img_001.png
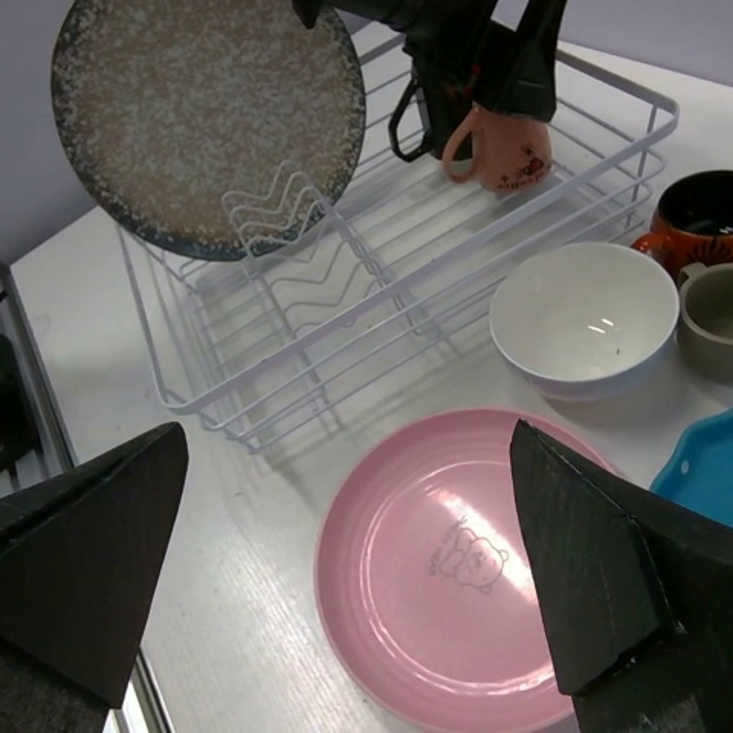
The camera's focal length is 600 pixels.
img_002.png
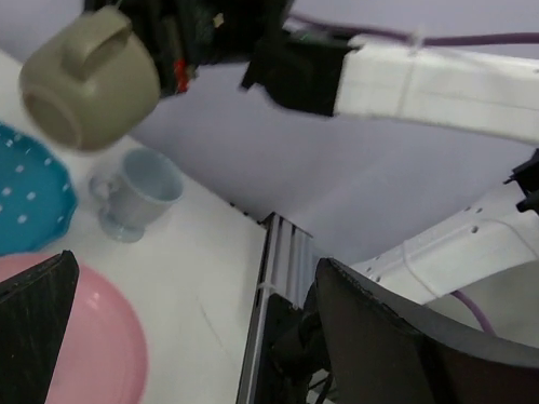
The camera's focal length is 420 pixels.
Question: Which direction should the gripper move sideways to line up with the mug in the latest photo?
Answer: Left

